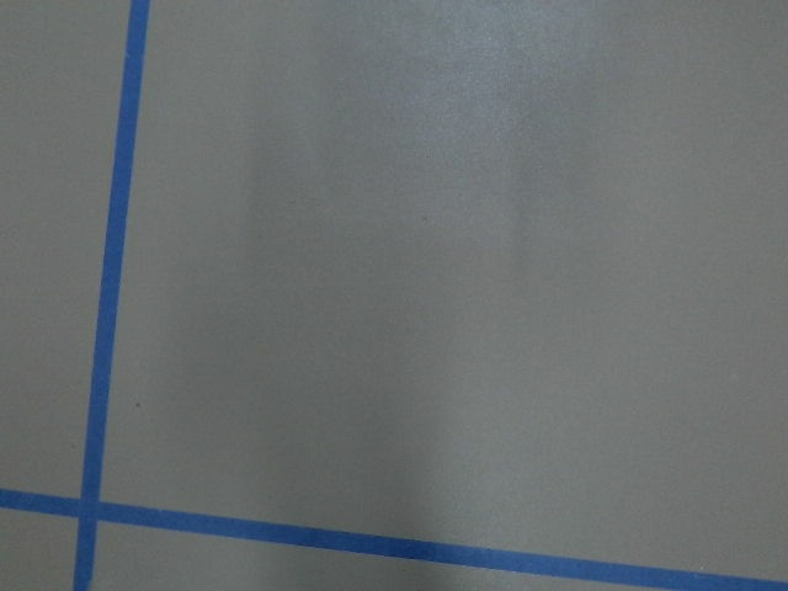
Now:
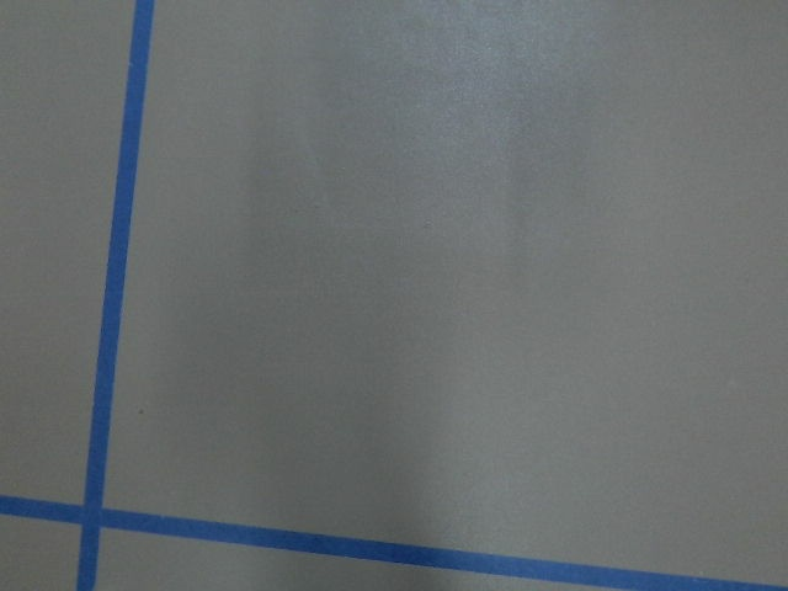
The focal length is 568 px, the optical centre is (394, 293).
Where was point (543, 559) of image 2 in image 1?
[542, 554]
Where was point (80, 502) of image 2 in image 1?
[77, 496]
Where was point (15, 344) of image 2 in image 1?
[11, 336]
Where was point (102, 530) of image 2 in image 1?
[100, 523]
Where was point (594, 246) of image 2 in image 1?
[594, 239]
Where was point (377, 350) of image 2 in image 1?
[375, 343]
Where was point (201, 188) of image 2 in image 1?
[198, 180]
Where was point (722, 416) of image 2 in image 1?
[723, 410]
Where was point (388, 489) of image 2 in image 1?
[386, 483]
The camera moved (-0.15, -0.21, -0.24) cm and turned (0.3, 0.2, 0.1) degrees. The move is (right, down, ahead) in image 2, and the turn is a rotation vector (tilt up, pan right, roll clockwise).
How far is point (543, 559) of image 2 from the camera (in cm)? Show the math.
In image 1: (542, 554)
Lens distortion: small
With the camera's turn undone = (542, 554) rotated by (-0.3, -0.2, -0.1) degrees = (541, 557)
Shift in x = 541 - 543 = -2 px, too small to triangulate
Depth ≈ 28.3 cm
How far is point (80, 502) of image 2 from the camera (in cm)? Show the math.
In image 1: (77, 496)
Lens distortion: small
With the camera's turn undone = (77, 496) rotated by (-0.3, -0.2, -0.1) degrees = (74, 500)
Shift in x = 74 - 80 = -6 px, too small to triangulate
Depth ≈ 29.5 cm
